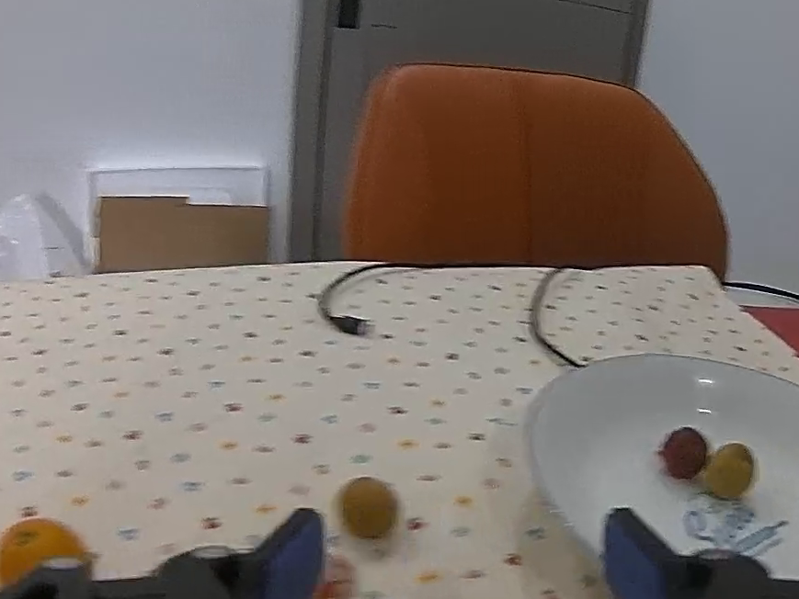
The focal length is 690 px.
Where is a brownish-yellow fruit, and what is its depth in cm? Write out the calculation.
Location: (364, 502)
Edges: (358, 477), (379, 538)
Apparent size = sqrt((379 - 358)**2 + (538 - 477)**2) = 65 px
True size ~ 2.7 cm
Depth = focal length * true size / apparent size = 690 * 2.7 / 65 = 28.7 cm
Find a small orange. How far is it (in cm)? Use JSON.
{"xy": [38, 540], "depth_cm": 20.7}
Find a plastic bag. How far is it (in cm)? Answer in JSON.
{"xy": [22, 245], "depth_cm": 132.0}
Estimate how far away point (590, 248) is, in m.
0.776
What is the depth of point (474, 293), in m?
0.521
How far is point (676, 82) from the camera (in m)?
1.526
